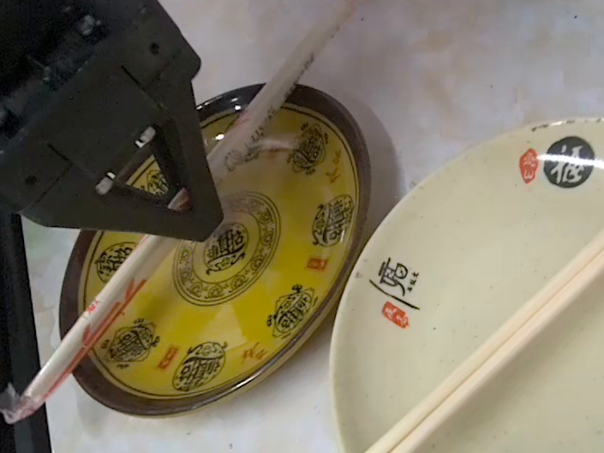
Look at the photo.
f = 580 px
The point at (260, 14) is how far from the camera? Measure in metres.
0.371 m
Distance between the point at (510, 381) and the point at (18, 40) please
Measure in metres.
0.163 m
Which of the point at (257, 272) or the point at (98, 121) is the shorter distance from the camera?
the point at (98, 121)
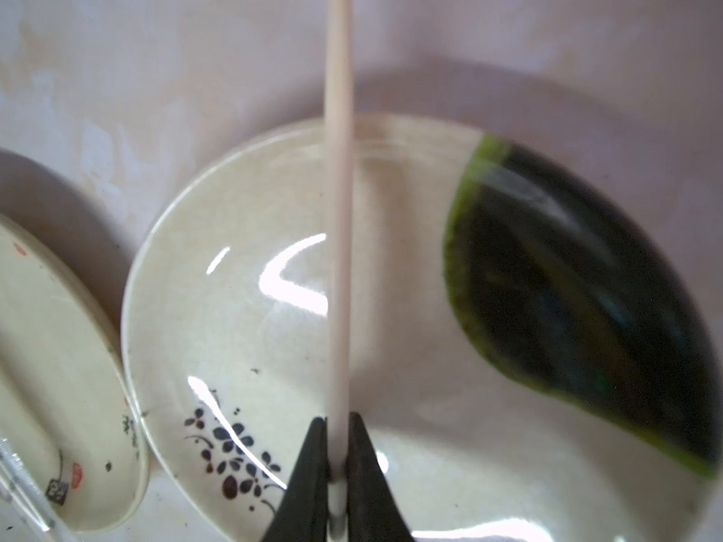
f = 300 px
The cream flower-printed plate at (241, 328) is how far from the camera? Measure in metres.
0.100 m
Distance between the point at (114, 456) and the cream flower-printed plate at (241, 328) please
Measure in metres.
0.105 m
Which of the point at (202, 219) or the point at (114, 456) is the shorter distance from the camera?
the point at (202, 219)
